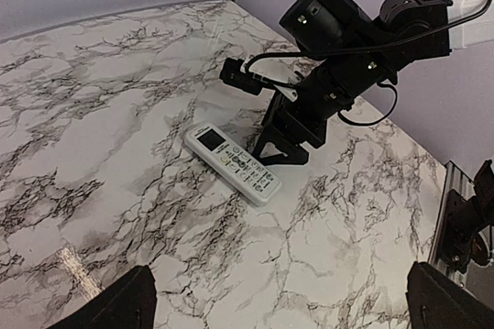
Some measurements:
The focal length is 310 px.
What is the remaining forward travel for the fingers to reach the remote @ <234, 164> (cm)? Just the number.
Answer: 25.4
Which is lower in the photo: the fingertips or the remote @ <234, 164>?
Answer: the fingertips
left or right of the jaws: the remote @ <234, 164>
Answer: left
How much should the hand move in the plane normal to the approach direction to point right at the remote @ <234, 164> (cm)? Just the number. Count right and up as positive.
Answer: [-5.5, -10.6]
